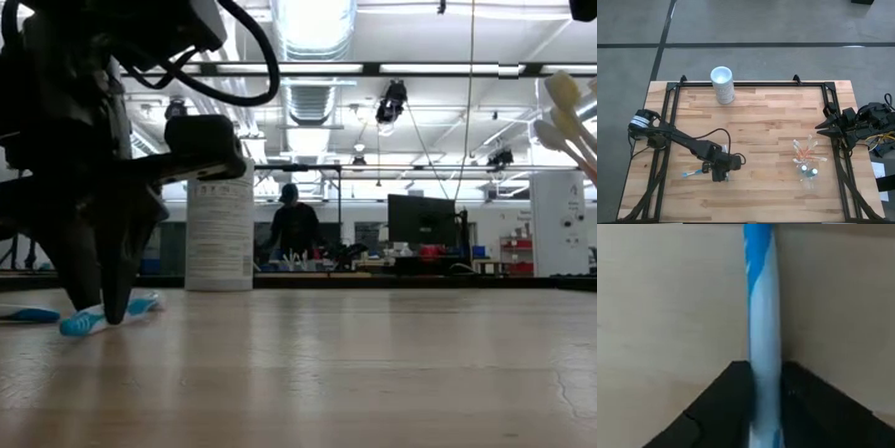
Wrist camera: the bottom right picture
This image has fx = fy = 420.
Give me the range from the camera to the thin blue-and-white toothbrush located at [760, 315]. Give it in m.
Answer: 0.100
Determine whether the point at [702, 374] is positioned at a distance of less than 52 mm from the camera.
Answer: no
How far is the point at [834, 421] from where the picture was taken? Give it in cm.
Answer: 7.4
